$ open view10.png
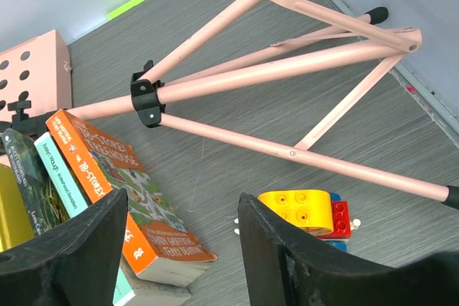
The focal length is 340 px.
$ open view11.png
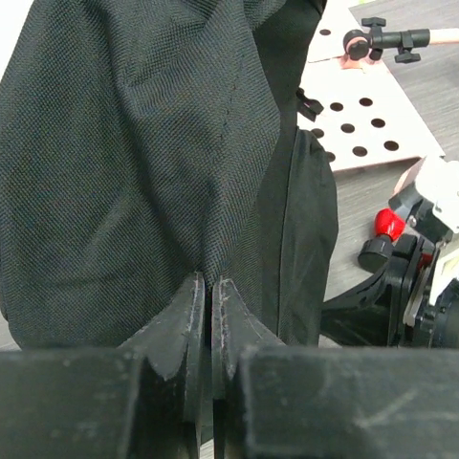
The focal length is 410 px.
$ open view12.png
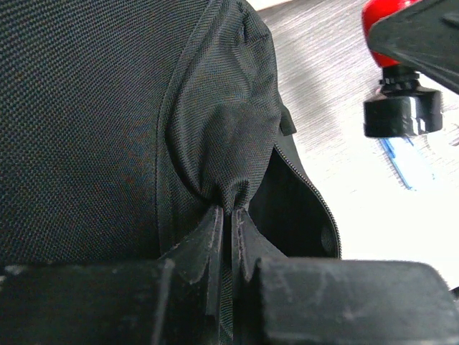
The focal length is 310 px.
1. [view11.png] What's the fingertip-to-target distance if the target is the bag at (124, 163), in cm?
Roughly 5.2 centimetres.
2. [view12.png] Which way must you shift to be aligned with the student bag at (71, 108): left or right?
That's left.
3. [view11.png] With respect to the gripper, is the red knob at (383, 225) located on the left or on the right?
Right!
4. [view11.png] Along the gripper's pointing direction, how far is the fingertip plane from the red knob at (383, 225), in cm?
23.6 centimetres from the fingertips.
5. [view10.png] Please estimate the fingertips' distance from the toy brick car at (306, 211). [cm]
approx 16.5 centimetres
